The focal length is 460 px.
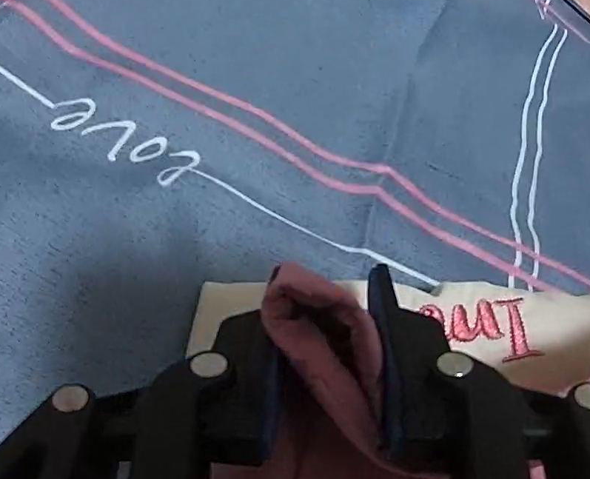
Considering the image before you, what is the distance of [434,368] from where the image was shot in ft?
0.266

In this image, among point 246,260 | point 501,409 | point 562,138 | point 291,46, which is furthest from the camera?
point 562,138

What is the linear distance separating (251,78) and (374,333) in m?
0.162

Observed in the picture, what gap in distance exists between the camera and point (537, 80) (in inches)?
12.44

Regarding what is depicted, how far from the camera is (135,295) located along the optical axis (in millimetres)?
160

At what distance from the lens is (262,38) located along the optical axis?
0.231 metres

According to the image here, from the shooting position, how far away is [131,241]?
0.167 m

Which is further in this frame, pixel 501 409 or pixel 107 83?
pixel 107 83

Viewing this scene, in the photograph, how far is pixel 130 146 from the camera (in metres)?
0.181

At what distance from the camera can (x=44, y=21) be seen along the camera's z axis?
0.607 ft

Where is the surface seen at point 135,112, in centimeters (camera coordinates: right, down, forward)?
(-7.2, -5.4, 18.8)

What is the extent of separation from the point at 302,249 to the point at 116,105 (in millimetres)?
103

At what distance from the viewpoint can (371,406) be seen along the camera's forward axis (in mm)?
90

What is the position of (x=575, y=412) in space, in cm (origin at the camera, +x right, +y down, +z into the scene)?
(4.8, 3.3, 6.5)

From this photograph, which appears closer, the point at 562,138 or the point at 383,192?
the point at 383,192

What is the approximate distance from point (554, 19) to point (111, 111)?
432 mm

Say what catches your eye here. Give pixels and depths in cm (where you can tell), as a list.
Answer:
- blue-grey bedspread (176, 27): 21.3 cm
- cream panel (568, 323)

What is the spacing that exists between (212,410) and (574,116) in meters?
0.369
